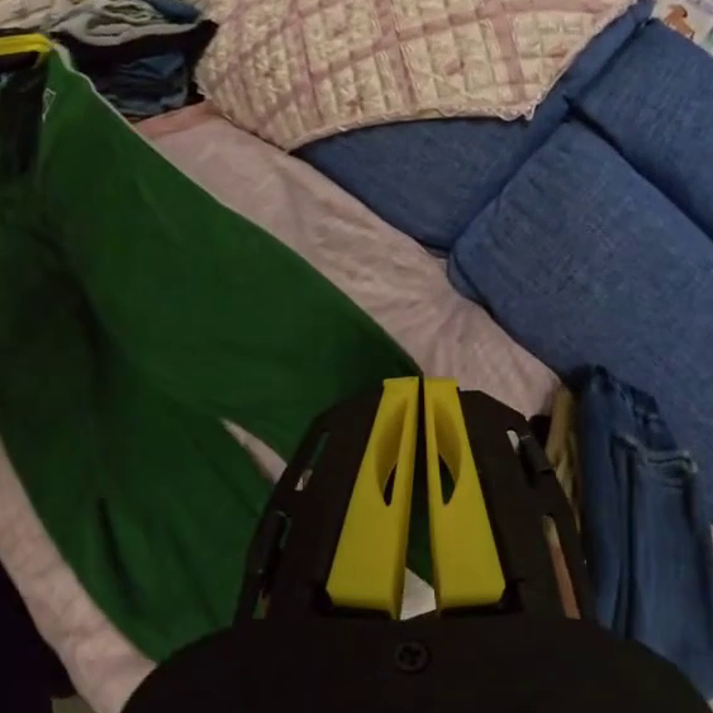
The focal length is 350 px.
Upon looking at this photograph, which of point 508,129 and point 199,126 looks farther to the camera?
point 199,126

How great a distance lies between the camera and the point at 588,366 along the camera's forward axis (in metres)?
0.469

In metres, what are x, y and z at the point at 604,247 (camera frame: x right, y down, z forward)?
(0.362, -0.174, 0.428)

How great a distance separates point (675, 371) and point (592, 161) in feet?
1.204

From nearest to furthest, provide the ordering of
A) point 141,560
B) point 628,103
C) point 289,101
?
point 141,560, point 628,103, point 289,101

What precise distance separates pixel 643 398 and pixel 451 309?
0.352 metres

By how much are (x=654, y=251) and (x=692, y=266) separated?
2.90 inches

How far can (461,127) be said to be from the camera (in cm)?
50.9

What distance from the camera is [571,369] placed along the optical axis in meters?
0.499

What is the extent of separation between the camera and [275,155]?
0.698 metres

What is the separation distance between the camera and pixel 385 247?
630 mm

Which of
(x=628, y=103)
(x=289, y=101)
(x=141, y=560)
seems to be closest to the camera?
(x=141, y=560)

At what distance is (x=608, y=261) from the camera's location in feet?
1.402

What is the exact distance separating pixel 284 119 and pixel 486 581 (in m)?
0.827

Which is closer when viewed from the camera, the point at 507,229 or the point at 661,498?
the point at 661,498

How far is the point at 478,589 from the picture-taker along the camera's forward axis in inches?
2.13

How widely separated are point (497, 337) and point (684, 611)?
50.4cm

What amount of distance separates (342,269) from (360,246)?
0.075 m

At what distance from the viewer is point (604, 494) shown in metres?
0.284

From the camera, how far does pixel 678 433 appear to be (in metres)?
0.399

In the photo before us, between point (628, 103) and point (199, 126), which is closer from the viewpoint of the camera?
point (628, 103)

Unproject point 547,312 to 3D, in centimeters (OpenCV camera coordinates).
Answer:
(29.7, -7.5, 49.6)

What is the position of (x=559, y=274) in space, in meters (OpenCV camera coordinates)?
(0.304, -0.133, 0.472)
